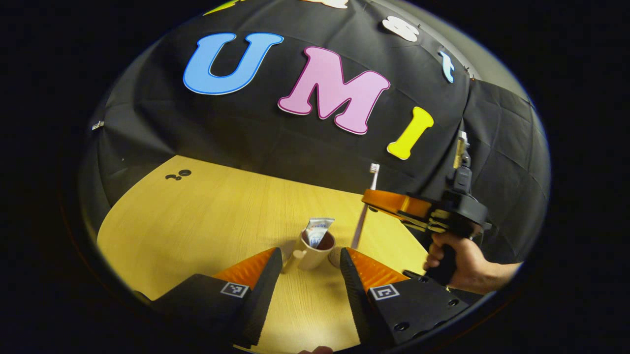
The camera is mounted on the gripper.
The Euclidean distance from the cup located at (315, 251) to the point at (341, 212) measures 34.9 centimeters.
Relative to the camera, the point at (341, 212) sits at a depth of 60.8 centimeters.
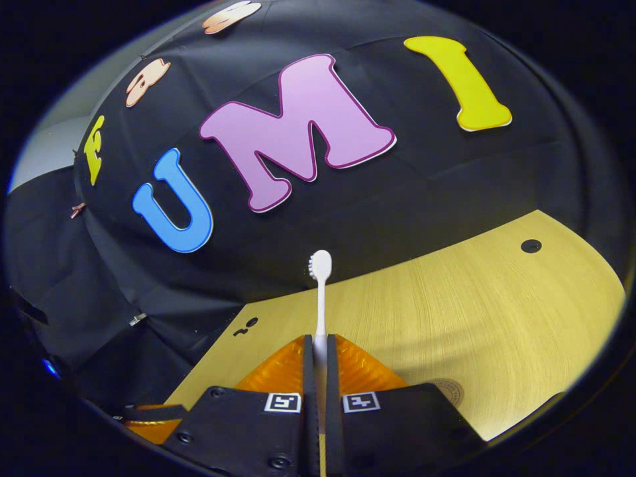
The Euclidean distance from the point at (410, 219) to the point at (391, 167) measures 14.9 centimeters.
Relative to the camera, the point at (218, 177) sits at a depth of 46.5 centimeters.
